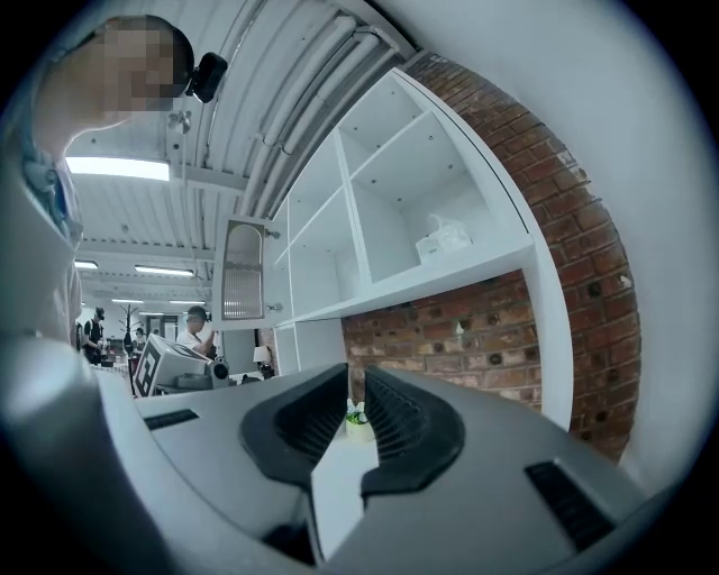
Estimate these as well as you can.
Work out which of the surface at (266, 146) and the surface at (238, 212) is closer to the camera.
(A) the surface at (266, 146)
(B) the surface at (238, 212)

A

Work out which of the surface at (419, 191) and the surface at (257, 398) is closer to the camera.
(A) the surface at (419, 191)
(B) the surface at (257, 398)

B

Work out which of the surface at (272, 393) and the surface at (315, 322) is closer to the camera.
(A) the surface at (315, 322)
(B) the surface at (272, 393)

B

how far is the surface at (257, 398) from the surface at (238, 212) in real life
(A) 275.9 cm
(B) 131.6 cm

A

What's the range from the camera to the surface at (315, 218)?
(A) 18.2 cm
(B) 55.3 cm
(C) 10.4 cm
(D) 31.7 cm

B

How far do you reckon the surface at (315, 218) is from the surface at (315, 322)?
(A) 59.8 cm
(B) 41.4 cm
(C) 86.3 cm
(D) 28.7 cm

B

What's the length of the vector from the surface at (272, 393) to the surface at (419, 191)?
(A) 59.3 cm
(B) 110.5 cm

A

